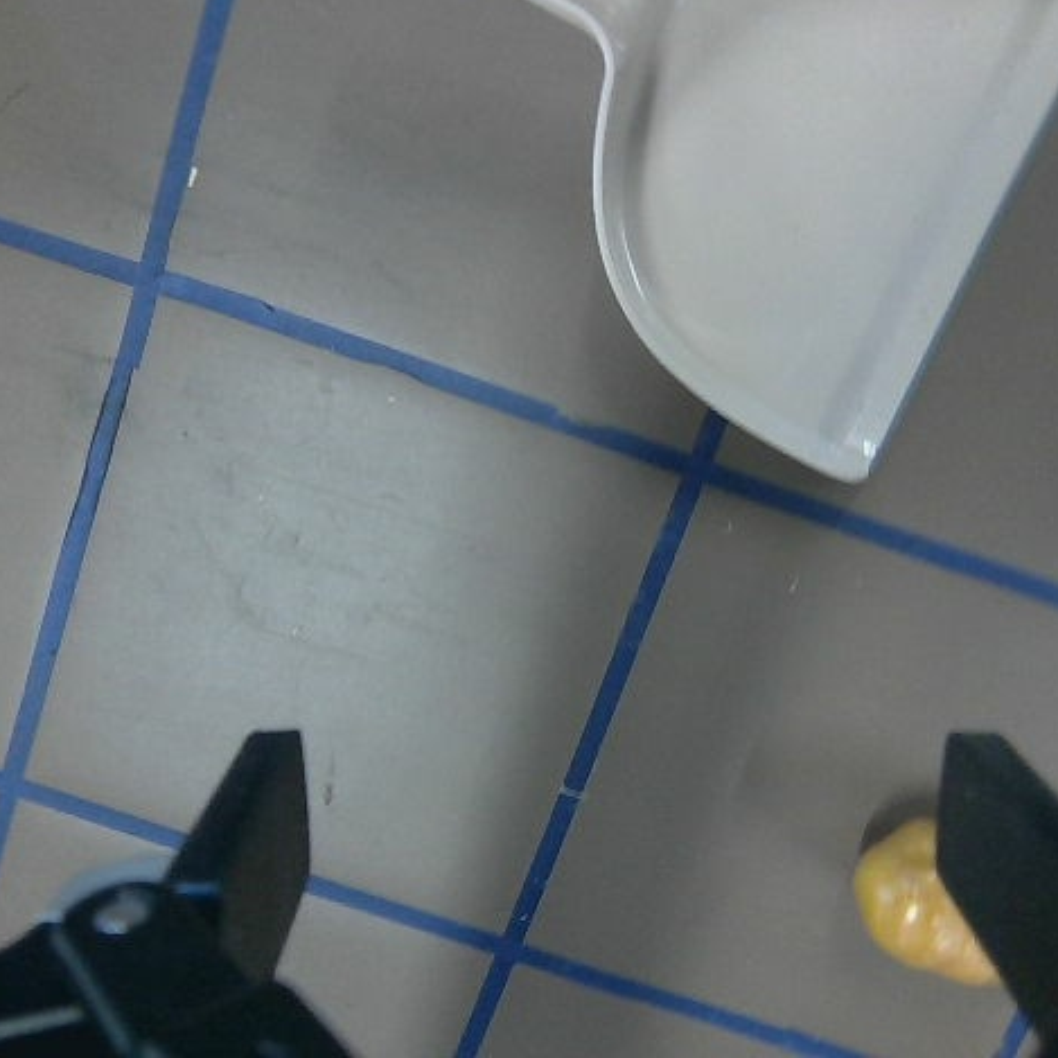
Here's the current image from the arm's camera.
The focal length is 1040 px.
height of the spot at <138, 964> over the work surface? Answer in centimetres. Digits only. 35.1
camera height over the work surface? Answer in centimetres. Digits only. 43.4
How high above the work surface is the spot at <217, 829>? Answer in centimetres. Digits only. 32.7
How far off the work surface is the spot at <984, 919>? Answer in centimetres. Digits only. 31.9
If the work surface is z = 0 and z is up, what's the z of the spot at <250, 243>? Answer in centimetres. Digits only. 0.0
